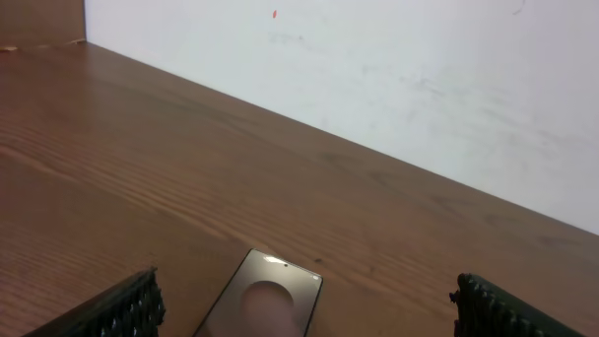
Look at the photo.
Robot, is the phone at pixel <258, 314> under 400mm from your finger tips? Write 1 for yes and 0 for no. Answer: 1
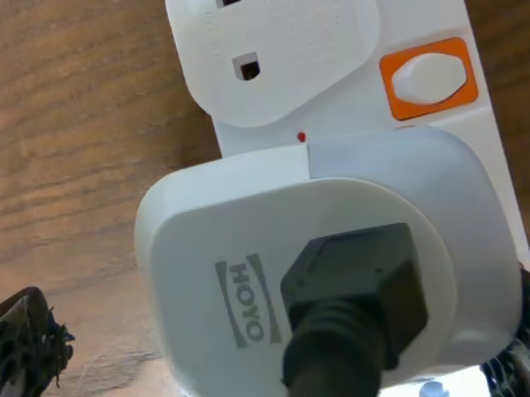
Robot, is the white plug at pixel <273, 223> under 70mm from your finger tips? Write 1 for yes and 0 for no. Answer: 1
